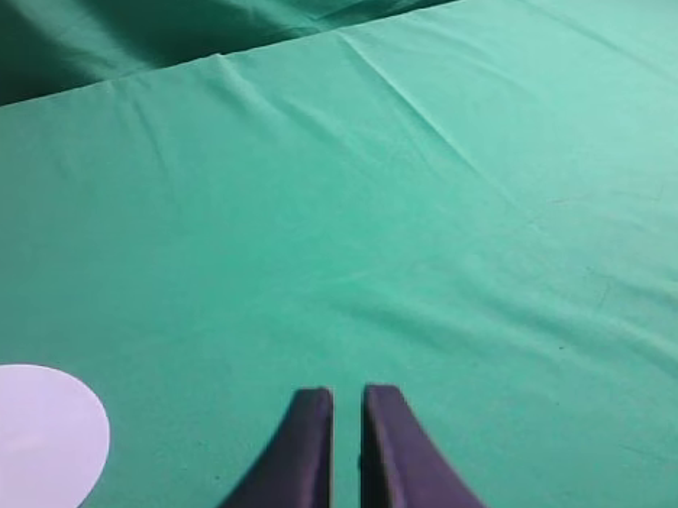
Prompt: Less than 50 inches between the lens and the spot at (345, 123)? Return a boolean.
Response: true

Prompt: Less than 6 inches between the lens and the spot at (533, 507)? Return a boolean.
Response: false

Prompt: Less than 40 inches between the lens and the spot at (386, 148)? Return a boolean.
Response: true

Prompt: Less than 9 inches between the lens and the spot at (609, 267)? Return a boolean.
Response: false

